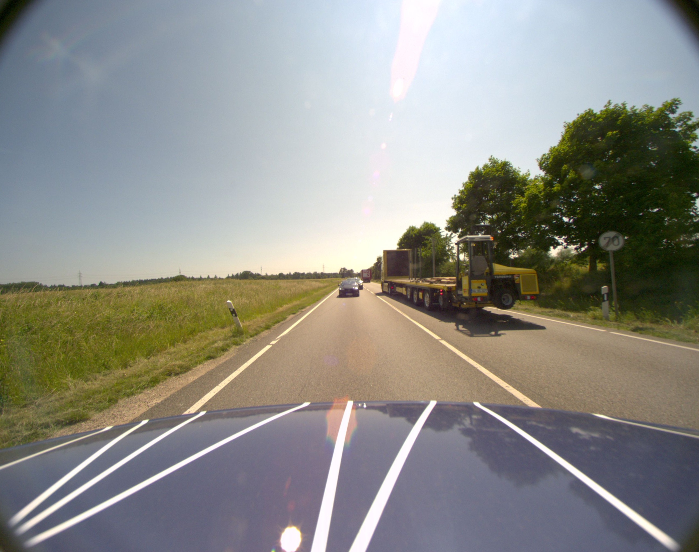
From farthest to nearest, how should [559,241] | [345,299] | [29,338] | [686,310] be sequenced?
[345,299] → [559,241] → [686,310] → [29,338]

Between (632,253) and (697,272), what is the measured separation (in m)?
1.71

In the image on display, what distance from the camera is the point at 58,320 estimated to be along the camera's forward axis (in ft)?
23.2

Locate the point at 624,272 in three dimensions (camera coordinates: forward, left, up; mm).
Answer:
(10583, -11811, 292)

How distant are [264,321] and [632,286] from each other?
1535 cm

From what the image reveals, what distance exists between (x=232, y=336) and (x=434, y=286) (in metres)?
7.50

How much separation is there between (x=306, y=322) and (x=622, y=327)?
9650mm

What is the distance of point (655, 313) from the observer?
8.41m

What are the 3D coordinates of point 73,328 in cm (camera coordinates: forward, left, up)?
(631, 713, -127)

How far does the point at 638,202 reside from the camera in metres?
10.6

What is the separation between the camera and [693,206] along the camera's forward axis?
1012 centimetres

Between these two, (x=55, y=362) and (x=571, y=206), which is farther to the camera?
(x=571, y=206)

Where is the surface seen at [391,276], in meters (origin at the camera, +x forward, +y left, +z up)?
(20.25, -3.40, 0.22)

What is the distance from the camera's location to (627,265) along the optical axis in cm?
975

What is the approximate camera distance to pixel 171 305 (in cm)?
911

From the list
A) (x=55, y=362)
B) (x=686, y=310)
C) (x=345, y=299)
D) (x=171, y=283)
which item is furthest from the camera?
(x=171, y=283)

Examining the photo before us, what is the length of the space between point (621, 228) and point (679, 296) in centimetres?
354

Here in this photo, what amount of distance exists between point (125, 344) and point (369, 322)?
6807 millimetres

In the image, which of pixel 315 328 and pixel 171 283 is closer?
pixel 315 328

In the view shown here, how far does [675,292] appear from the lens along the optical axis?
9.02 m

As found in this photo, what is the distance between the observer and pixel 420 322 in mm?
8673

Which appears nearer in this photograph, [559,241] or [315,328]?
[315,328]

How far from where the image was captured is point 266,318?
36.1 feet
